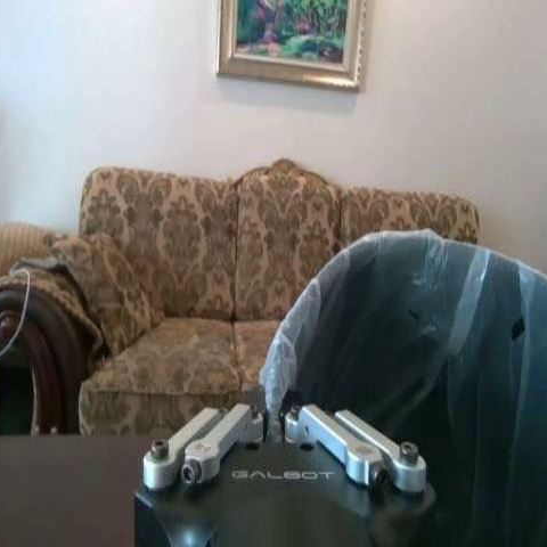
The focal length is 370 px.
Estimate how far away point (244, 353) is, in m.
1.439
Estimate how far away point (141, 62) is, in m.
1.975
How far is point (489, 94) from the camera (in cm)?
220.1
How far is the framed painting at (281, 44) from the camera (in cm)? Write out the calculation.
Actual size ≈ 79.1 cm
Edge pixels: (219, 43), (362, 46)
Apparent size = √((362 − 219)² + (46 − 43)²) = 143 px
Depth = focal length × actual size ÷ apparent size = 370 × 79.1 ÷ 143 = 204.7 cm
